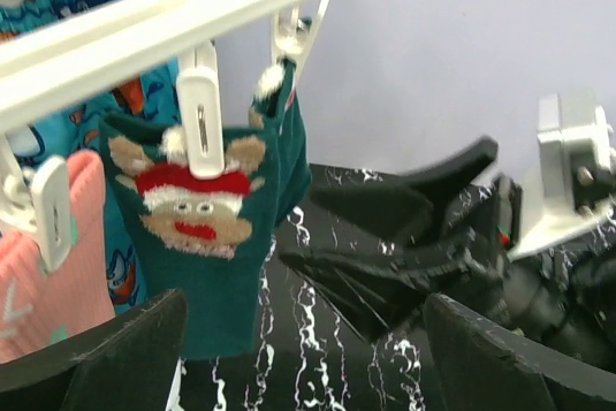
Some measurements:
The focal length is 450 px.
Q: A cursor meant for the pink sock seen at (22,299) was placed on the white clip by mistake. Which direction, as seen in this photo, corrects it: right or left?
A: left
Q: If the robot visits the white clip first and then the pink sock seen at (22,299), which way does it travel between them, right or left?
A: left
